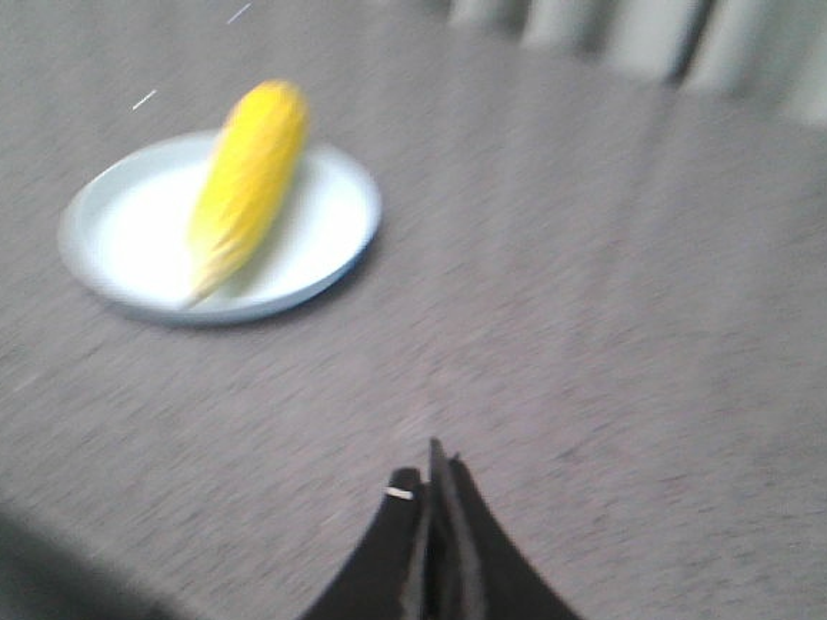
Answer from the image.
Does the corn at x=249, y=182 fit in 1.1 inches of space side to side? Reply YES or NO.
NO
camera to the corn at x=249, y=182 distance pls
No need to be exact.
42 centimeters
